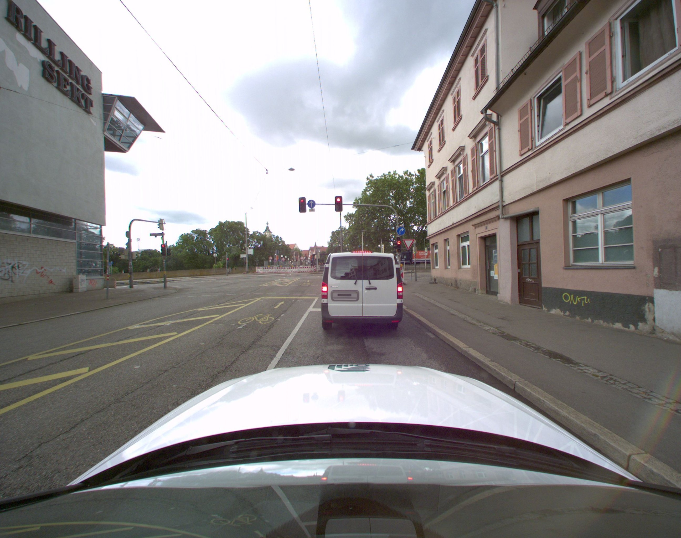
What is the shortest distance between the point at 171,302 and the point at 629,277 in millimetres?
15185

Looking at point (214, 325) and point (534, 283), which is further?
point (534, 283)

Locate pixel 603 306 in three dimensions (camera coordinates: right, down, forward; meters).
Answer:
(5.89, 0.88, 5.82)

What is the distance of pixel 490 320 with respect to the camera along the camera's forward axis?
6.68 meters

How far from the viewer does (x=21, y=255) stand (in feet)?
44.0

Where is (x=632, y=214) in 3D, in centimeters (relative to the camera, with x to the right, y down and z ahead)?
(584, -107, 519)

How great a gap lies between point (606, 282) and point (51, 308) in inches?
757

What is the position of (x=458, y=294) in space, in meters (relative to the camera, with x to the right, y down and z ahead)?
(5.22, 1.21, 11.75)

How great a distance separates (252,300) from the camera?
439 inches

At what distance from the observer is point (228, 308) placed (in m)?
9.33

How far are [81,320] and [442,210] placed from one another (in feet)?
57.4

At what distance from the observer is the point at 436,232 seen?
17.1 metres

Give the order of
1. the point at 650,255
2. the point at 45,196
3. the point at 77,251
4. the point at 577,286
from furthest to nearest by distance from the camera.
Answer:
the point at 77,251 > the point at 45,196 > the point at 577,286 > the point at 650,255

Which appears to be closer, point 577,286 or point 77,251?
point 577,286

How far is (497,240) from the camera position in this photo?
9.81m

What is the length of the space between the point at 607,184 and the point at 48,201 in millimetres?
23514

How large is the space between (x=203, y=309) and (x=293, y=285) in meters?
9.09

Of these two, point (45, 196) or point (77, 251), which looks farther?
point (77, 251)

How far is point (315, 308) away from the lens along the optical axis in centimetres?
929

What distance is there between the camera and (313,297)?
1185 centimetres

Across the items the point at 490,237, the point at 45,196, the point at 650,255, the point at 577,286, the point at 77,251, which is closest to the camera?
the point at 650,255

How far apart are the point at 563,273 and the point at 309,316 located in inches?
282

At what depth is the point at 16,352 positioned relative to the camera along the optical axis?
4865 mm
